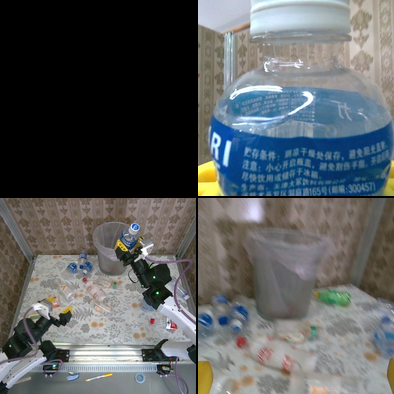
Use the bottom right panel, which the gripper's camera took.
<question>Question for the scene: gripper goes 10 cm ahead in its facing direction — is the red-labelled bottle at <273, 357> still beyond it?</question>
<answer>Yes</answer>
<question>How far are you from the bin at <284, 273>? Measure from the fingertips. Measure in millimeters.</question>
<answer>443</answer>
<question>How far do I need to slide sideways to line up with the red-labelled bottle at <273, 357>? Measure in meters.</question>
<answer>0.058 left</answer>
